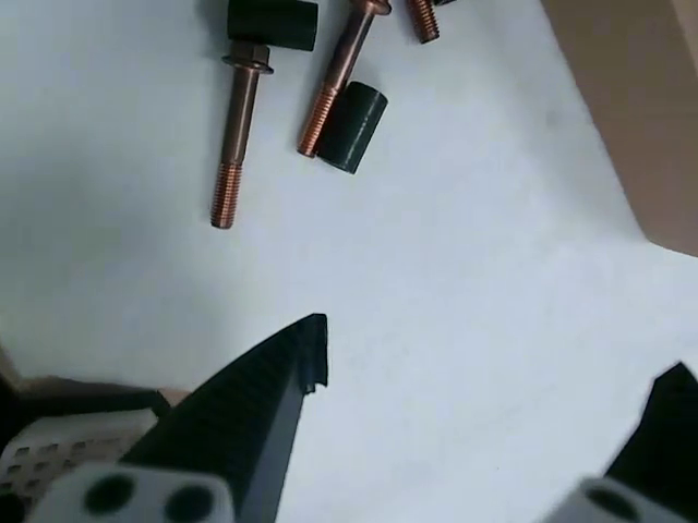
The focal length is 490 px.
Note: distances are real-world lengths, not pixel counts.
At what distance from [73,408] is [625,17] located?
0.895 ft

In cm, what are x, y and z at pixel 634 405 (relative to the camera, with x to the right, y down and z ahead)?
(15.1, 7.9, 27.2)

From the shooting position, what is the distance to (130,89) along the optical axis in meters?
0.197

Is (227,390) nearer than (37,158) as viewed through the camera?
Yes

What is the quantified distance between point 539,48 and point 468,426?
18.6cm

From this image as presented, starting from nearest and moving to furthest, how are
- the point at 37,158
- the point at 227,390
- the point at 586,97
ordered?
the point at 227,390
the point at 37,158
the point at 586,97

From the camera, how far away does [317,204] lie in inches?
8.63

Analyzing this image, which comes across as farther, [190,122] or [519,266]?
[519,266]

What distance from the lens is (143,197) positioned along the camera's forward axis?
0.675 feet

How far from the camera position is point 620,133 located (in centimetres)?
22.5

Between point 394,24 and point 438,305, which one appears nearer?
point 394,24

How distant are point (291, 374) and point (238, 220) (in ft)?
0.381

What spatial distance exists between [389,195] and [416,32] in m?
0.070

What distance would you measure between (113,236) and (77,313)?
37 millimetres

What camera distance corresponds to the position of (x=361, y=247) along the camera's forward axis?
22.7cm

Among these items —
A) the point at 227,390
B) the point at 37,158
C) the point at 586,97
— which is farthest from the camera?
the point at 586,97

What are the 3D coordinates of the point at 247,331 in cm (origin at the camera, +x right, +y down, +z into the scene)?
(-5.1, 3.2, 22.5)

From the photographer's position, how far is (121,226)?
20.7 centimetres

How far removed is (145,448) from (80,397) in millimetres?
161

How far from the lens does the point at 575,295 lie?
0.252 m

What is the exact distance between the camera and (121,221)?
0.206 metres

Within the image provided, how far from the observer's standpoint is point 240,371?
0.111 m

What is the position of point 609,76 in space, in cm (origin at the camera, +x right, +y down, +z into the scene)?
(10.6, -7.9, 20.9)
